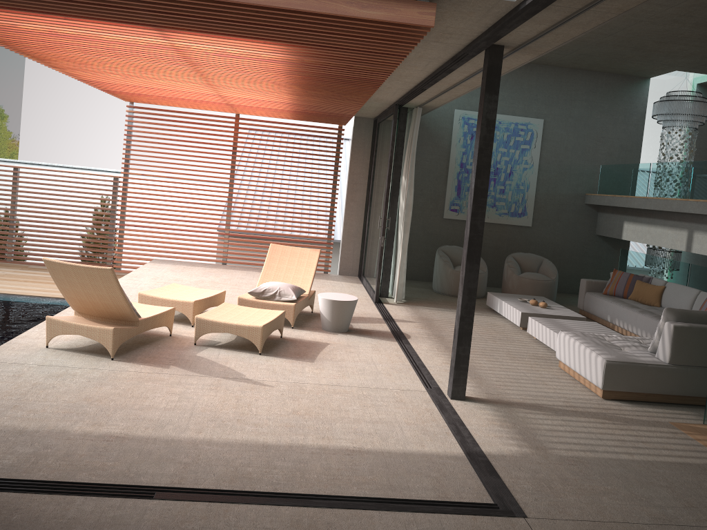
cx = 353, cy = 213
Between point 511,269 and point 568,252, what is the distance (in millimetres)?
2019

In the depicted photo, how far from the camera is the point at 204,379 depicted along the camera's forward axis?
5045mm

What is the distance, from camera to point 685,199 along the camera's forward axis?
8729mm

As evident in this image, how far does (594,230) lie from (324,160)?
17.6ft

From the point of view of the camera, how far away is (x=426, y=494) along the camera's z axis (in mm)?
3501

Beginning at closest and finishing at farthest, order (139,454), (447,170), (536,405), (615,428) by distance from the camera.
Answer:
(139,454) < (615,428) < (536,405) < (447,170)

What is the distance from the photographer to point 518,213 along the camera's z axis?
458 inches

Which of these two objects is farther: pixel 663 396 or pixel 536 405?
pixel 663 396

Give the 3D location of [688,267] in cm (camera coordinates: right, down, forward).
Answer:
(536, 86, 977)

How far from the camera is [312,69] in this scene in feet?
19.1

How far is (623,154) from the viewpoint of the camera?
11.8m

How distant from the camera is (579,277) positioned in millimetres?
11841

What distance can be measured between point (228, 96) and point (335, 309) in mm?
3621

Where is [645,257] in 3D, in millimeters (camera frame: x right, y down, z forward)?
(5249, 791, 10979)

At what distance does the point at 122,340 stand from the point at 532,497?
3.62m

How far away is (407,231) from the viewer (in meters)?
9.13

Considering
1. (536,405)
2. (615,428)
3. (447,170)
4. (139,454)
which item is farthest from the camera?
(447,170)

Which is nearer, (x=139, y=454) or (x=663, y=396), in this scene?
(x=139, y=454)

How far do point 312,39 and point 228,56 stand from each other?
1.34 metres

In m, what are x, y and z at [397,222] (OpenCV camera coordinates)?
(0.68, 0.14, 9.51)

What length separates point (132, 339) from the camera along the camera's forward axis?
235 inches

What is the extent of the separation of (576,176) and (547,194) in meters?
0.68
